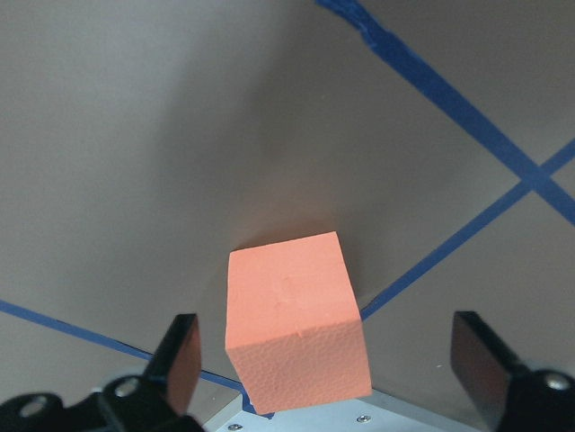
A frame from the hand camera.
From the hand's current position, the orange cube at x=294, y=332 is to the left.
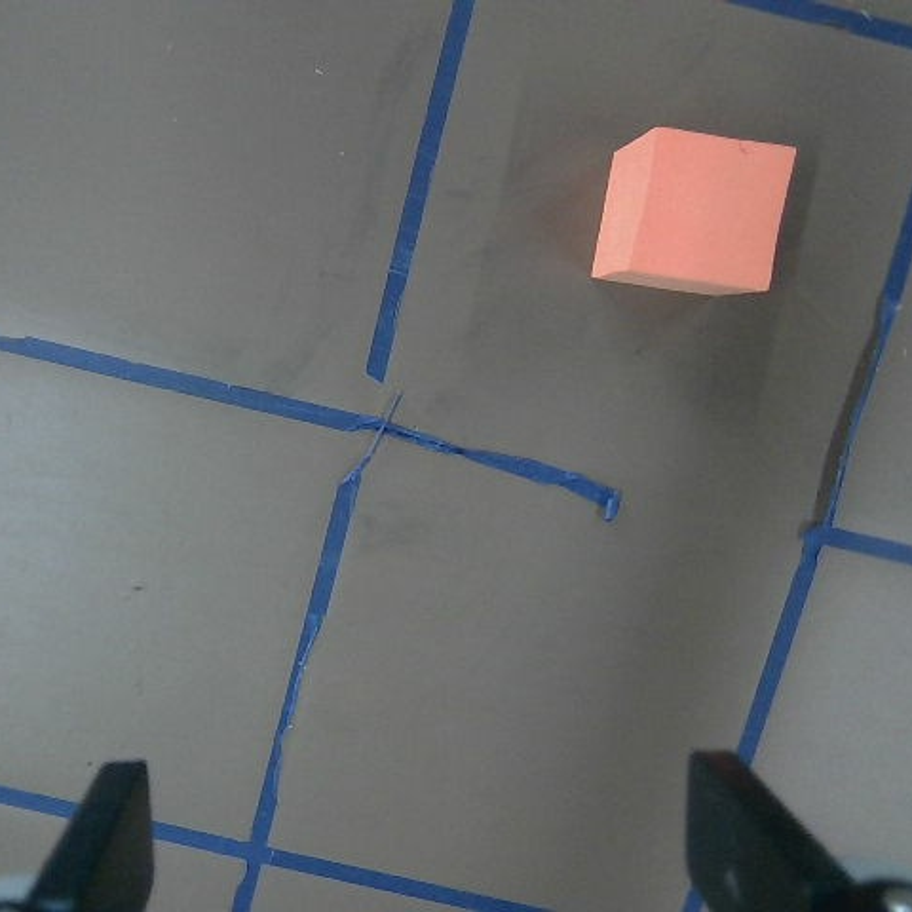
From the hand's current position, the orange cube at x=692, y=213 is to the right.
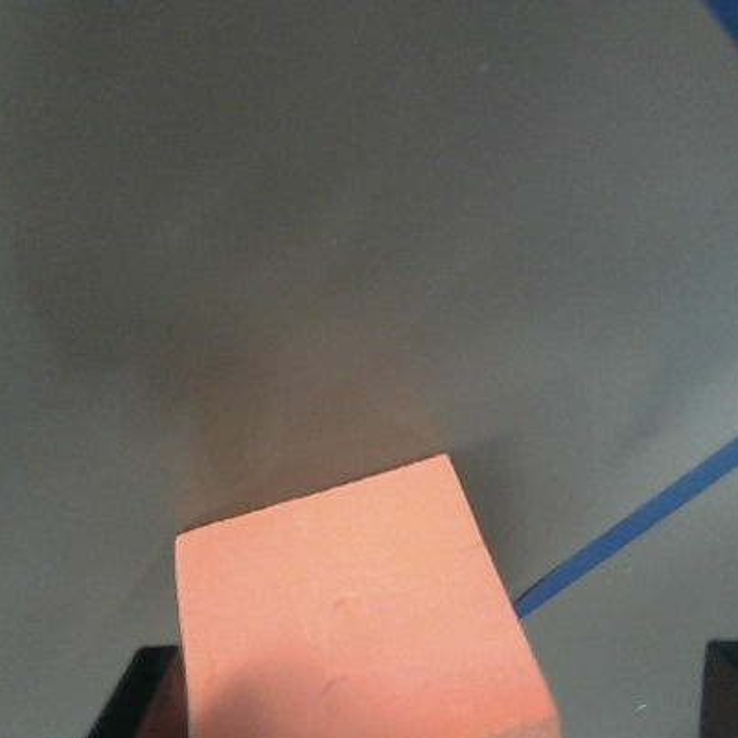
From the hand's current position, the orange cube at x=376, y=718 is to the left.
